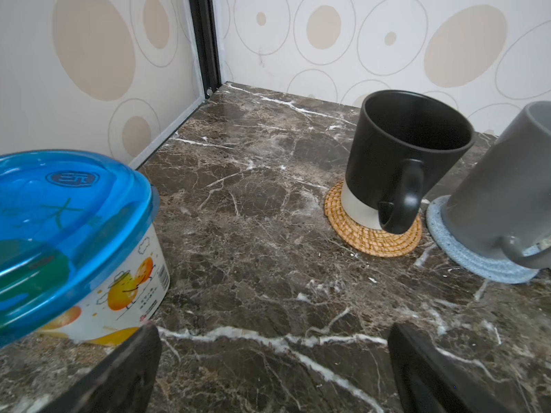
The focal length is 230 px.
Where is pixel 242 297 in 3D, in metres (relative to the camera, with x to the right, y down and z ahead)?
(-0.028, 0.074, 0.200)

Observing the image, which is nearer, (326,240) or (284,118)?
(326,240)

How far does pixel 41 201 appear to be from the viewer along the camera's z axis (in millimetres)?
112

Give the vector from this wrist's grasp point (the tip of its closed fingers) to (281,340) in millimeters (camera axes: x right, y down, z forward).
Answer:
(6, 47, 87)

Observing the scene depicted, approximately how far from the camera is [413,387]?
81 mm

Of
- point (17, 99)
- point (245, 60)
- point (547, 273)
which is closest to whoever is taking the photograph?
point (17, 99)

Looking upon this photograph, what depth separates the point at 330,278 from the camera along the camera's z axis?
0.215m

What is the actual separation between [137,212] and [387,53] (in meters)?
0.455

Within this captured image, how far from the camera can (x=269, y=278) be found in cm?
21.2

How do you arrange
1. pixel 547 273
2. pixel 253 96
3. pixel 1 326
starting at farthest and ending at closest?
pixel 253 96 → pixel 547 273 → pixel 1 326

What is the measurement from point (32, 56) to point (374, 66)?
459 mm

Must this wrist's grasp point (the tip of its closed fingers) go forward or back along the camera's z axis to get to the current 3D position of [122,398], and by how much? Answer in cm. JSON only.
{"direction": "back", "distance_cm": 2.1}

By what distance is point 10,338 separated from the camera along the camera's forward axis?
9.0 cm

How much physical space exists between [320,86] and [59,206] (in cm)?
45.4

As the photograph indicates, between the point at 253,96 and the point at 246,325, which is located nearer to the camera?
the point at 246,325

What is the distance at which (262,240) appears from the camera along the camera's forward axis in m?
0.236

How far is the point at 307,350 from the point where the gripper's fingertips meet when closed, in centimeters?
10.1

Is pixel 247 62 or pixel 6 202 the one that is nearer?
pixel 6 202

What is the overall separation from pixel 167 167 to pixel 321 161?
0.202 meters

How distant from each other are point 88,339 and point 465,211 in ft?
1.065

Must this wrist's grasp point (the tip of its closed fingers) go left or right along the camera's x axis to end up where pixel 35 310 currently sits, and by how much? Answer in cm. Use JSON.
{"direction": "left", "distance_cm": 9.4}

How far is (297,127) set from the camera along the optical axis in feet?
1.212

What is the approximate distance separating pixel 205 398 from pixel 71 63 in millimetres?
328

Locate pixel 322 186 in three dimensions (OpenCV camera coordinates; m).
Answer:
(0.059, -0.024, 0.291)

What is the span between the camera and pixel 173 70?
0.400 metres

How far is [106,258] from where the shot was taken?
10.8cm

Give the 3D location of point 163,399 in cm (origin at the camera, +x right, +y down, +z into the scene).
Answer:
(-7.5, 12.1, 15.5)
